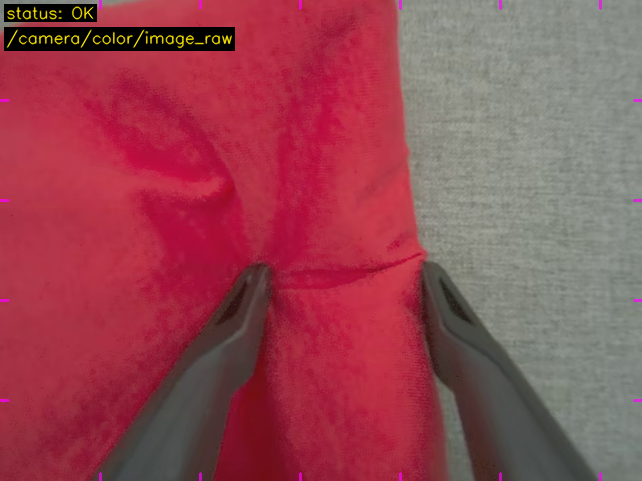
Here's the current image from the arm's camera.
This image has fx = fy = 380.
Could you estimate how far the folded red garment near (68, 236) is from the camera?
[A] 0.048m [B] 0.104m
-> [B] 0.104m
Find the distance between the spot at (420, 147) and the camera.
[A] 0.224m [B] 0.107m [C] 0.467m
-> [B] 0.107m
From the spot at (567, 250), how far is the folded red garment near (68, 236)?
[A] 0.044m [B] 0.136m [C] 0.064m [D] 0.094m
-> [B] 0.136m
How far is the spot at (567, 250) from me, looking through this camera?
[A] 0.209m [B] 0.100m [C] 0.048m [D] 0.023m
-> [B] 0.100m
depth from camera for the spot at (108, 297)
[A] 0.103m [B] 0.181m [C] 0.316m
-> [A] 0.103m
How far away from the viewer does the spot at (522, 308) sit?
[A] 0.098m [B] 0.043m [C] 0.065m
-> [A] 0.098m
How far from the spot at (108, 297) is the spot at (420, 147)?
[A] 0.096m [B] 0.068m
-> [A] 0.096m
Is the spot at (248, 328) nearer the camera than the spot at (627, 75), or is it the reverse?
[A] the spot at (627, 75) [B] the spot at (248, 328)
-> [B] the spot at (248, 328)
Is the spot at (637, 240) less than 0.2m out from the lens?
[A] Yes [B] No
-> [A] Yes
